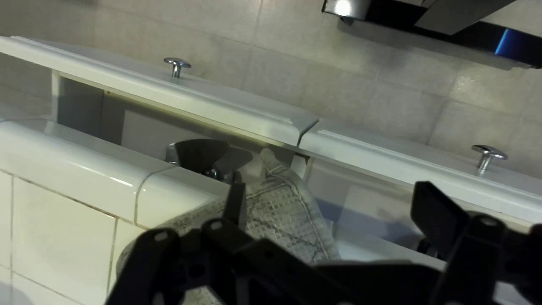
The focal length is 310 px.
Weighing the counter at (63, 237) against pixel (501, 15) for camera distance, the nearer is the counter at (63, 237).
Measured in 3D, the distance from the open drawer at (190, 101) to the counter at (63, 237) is 17.2 centimeters.
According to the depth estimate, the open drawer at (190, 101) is 30.0 centimeters from the camera.
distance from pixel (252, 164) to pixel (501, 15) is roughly 94.9 centimeters
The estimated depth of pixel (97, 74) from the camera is 32.3 centimeters.
